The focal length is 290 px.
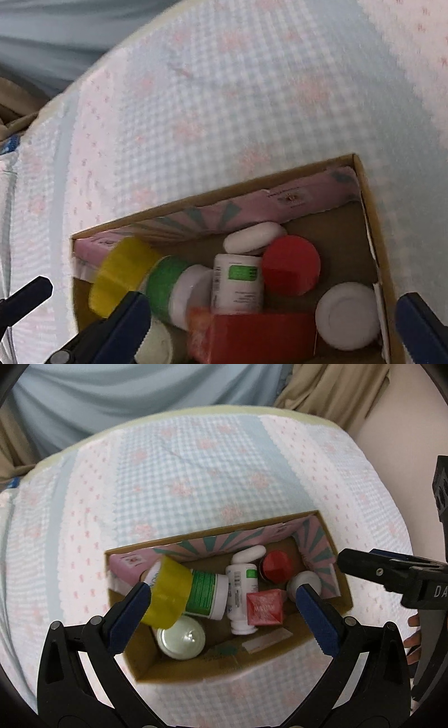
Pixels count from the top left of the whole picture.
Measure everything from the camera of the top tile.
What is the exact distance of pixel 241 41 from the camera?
0.390 m

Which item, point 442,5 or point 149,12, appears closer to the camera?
point 442,5

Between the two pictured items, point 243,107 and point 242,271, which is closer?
point 242,271

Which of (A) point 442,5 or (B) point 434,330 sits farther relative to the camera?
(A) point 442,5

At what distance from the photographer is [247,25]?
395 millimetres

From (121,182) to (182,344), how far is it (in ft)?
0.844

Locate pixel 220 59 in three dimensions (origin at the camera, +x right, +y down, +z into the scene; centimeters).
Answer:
(-1.1, -17.8, 39.9)

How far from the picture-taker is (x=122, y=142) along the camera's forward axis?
461mm

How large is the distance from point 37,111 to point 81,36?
31.7cm

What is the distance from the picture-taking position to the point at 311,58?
32.3cm

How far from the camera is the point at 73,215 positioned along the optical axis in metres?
0.486

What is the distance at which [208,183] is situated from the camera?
13.59 inches

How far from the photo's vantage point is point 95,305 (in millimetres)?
250

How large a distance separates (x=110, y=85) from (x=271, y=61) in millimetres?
353

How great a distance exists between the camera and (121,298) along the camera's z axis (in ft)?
0.814

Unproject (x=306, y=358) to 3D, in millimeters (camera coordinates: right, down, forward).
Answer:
(68, 155, 213)

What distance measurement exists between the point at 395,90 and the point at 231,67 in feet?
0.712
